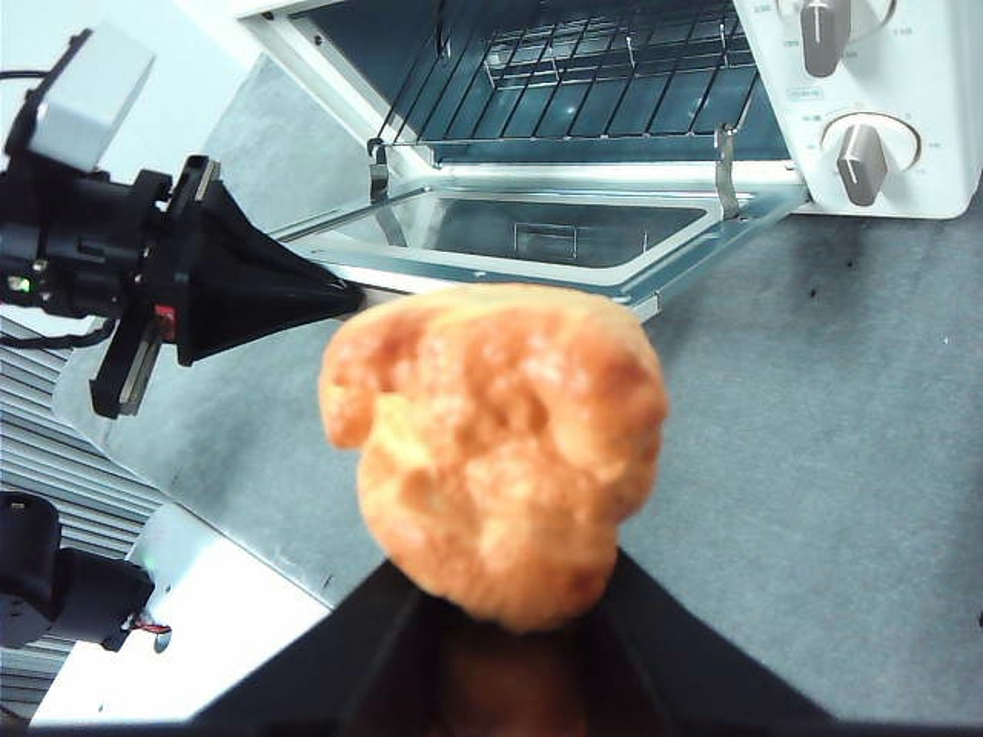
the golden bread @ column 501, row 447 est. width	4.2 cm
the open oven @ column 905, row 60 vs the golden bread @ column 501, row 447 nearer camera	the golden bread
